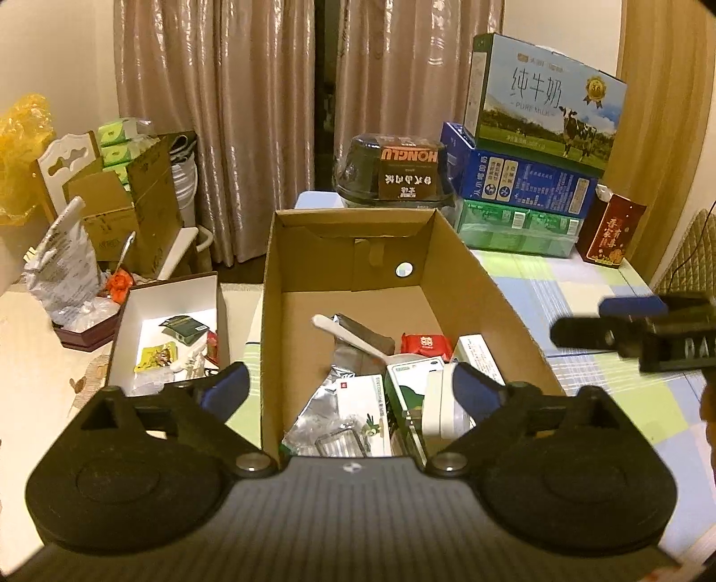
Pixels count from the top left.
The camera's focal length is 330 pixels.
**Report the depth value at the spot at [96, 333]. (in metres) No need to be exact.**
0.67 metres

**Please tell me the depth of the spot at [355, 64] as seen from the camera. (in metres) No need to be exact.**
1.24 metres

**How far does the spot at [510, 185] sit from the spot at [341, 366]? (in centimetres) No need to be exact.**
44 centimetres

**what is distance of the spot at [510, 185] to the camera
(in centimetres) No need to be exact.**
52 centimetres

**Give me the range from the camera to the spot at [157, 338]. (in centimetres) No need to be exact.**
72 centimetres

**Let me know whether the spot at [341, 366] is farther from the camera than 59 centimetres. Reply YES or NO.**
NO

